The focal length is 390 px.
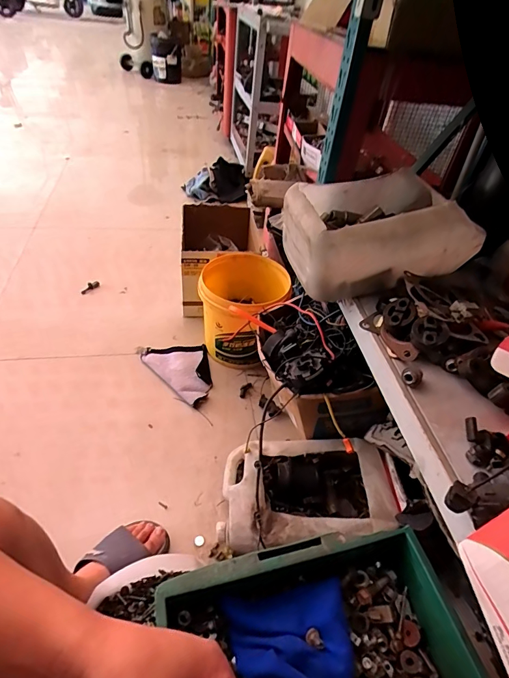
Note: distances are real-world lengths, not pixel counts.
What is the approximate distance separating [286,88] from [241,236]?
49.3 cm

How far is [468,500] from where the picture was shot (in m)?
0.415

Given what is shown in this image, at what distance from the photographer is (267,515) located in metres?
0.777

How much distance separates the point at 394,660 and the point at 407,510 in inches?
10.58

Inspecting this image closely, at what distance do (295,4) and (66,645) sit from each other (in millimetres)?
2757

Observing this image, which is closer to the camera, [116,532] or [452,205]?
[452,205]

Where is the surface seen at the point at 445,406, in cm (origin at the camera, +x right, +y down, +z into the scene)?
(27.1, 9.6, 55.3)

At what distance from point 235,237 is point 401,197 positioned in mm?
725

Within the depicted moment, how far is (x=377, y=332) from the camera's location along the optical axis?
64.9 cm

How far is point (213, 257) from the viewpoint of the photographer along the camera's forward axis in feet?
3.749

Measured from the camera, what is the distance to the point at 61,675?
0.846 ft

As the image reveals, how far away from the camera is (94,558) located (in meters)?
0.717

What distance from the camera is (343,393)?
781mm

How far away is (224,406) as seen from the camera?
1063 millimetres

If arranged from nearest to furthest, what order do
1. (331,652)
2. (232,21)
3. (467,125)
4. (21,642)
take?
(21,642)
(331,652)
(467,125)
(232,21)

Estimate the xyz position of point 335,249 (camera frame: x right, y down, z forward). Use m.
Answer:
(0.133, -0.147, 0.639)

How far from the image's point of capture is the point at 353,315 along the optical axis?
69.8cm

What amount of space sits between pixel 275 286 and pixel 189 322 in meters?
0.307

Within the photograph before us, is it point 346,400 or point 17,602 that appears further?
point 346,400

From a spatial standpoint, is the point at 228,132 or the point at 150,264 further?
the point at 228,132

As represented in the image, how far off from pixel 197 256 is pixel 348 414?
62.7cm

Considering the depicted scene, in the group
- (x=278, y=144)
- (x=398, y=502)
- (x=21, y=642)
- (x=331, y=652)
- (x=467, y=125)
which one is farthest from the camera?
(x=278, y=144)

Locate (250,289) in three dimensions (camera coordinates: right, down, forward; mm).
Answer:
(-11, -152, 1190)
